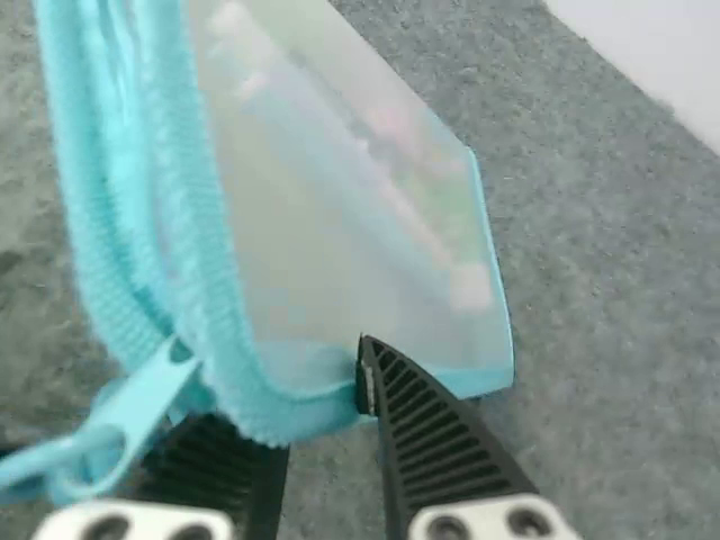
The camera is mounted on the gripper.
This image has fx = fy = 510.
- Which is the more faraway one, the spot at pixel (x=701, y=200) or the spot at pixel (x=371, y=48)?
= spot at pixel (x=701, y=200)
- which of the spot at pixel (x=480, y=307) and the spot at pixel (x=515, y=101) does the camera see from farther away
= spot at pixel (x=515, y=101)
- Find the depth of the spot at pixel (x=615, y=44). Measure in cm. Just the number.
= 38.8
- Is the spot at pixel (x=631, y=126) nearer to the camera than the spot at pixel (x=627, y=438), or the other way round?
= spot at pixel (x=627, y=438)
